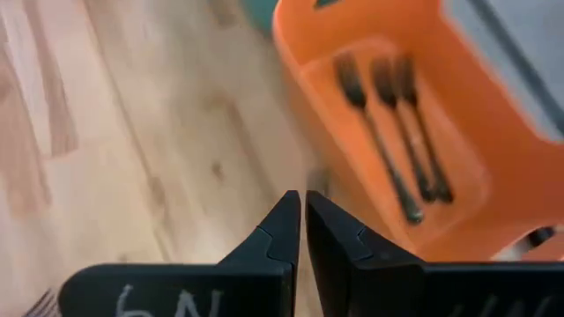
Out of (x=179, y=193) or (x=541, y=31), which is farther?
(x=541, y=31)

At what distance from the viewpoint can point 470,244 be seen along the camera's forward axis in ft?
0.846

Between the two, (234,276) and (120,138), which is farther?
(120,138)

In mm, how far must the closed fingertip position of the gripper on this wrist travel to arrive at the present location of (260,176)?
206

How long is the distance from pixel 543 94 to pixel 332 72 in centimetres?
26.5

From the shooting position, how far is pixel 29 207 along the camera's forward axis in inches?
11.71

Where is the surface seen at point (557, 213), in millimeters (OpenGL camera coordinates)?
(223, -46, -227)

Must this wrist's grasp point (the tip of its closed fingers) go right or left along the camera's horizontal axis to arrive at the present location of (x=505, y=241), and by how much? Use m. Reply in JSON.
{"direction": "right", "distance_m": 0.175}

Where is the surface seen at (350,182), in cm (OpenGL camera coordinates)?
(5.9, -2.2, -23.8)

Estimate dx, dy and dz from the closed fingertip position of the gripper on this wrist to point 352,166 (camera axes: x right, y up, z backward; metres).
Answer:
(0.040, 0.011, -0.090)

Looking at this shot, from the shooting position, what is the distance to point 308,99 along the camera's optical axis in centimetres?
22.1

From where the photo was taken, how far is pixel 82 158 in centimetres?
31.2

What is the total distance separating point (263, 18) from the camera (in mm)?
344

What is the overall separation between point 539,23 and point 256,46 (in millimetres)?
378

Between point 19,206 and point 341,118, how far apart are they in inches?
14.13

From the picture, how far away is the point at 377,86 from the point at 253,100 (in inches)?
5.80

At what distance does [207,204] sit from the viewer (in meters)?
0.304

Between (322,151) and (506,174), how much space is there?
18.9 cm

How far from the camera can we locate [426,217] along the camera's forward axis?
30.4 cm

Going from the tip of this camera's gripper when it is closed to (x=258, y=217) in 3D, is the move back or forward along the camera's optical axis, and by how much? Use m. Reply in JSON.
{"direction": "forward", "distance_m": 0.193}

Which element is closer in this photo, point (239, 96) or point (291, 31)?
point (291, 31)

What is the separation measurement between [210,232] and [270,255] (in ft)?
0.831

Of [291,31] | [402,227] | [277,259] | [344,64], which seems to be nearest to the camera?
[277,259]

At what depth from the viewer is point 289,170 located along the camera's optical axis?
12.41 inches

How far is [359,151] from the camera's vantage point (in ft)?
1.057

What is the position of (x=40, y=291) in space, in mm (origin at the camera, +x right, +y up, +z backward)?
(-235, -133, -279)

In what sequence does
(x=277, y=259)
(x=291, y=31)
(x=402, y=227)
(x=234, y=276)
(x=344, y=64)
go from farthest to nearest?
(x=344, y=64)
(x=402, y=227)
(x=291, y=31)
(x=277, y=259)
(x=234, y=276)
